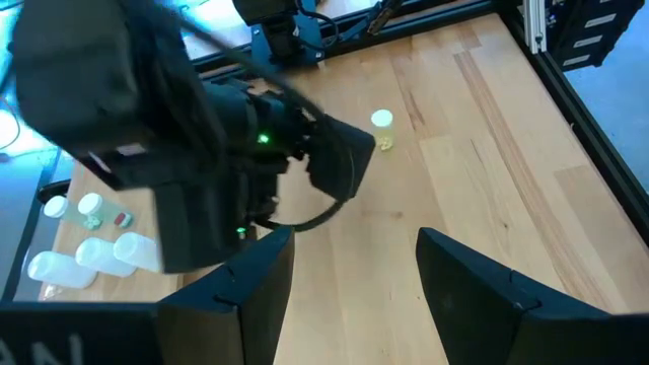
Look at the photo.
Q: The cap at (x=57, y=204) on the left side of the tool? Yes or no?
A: yes
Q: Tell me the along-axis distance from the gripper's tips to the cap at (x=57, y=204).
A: 26.9 centimeters
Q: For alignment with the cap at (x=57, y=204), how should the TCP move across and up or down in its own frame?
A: left: 34.4 centimeters, then down: 10.3 centimeters
